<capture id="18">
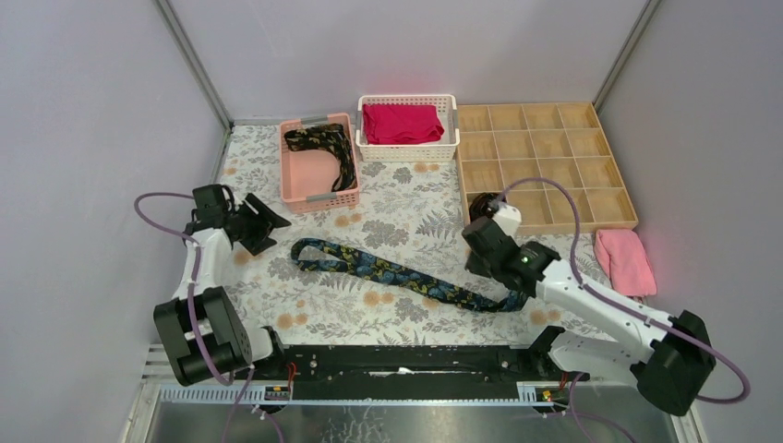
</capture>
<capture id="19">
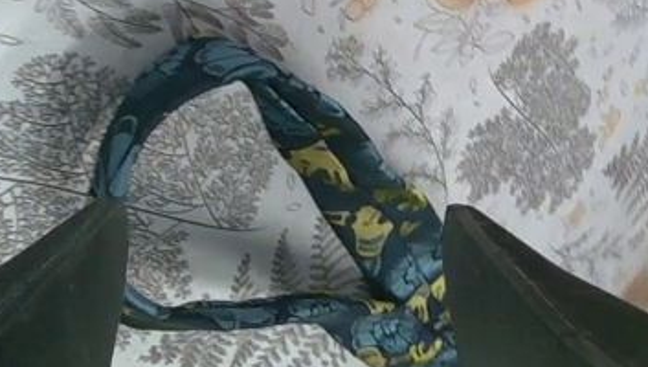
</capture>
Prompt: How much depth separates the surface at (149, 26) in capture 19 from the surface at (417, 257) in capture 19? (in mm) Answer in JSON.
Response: {"estimate_mm": 119}

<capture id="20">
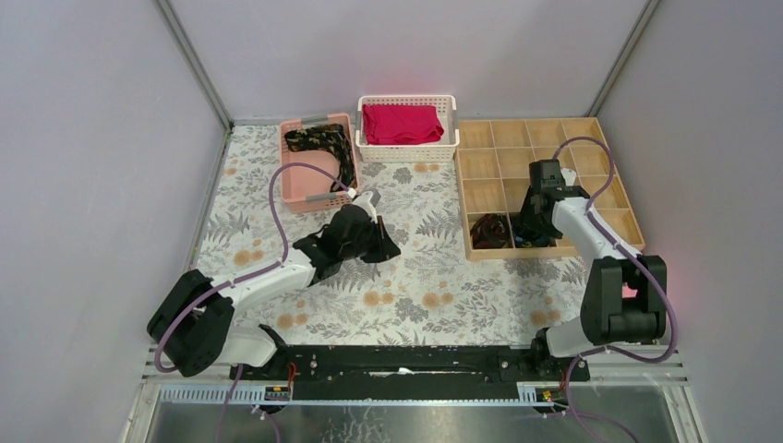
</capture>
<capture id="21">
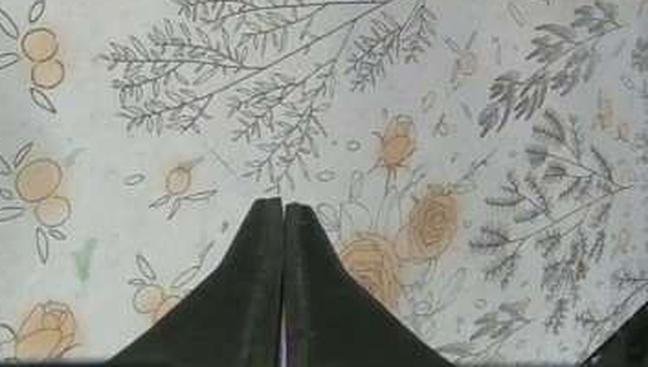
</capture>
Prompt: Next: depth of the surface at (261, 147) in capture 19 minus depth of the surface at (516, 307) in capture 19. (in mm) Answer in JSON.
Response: {"estimate_mm": 173}

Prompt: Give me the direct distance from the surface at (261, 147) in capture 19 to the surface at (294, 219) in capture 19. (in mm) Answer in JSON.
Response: {"estimate_mm": 41}

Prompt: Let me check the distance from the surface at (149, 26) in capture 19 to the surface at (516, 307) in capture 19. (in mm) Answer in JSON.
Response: {"estimate_mm": 156}

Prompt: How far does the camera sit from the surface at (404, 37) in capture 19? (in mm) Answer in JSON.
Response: {"estimate_mm": 295}

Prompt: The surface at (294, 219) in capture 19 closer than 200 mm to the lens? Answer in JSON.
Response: {"estimate": false}

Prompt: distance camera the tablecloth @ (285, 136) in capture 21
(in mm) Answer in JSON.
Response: {"estimate_mm": 261}

